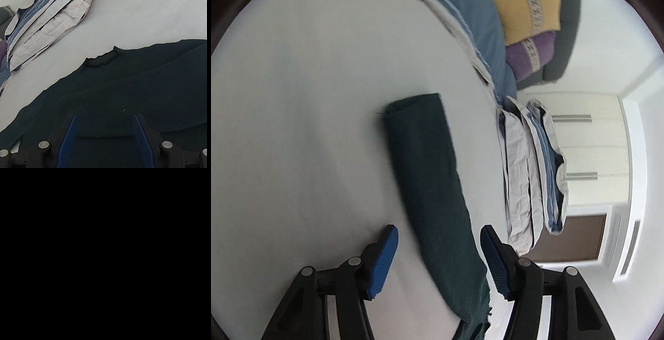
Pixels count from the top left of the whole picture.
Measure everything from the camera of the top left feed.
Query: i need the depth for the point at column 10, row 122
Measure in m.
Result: Approximately 0.462 m
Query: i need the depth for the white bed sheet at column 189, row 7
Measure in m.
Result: Approximately 0.340 m
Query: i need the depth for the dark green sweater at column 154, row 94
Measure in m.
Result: Approximately 0.225 m
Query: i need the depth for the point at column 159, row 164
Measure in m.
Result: Approximately 0.065 m
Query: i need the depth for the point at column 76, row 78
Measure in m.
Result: Approximately 0.376 m
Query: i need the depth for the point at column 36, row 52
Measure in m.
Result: Approximately 0.767 m
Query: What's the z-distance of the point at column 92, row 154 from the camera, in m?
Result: Approximately 0.211 m
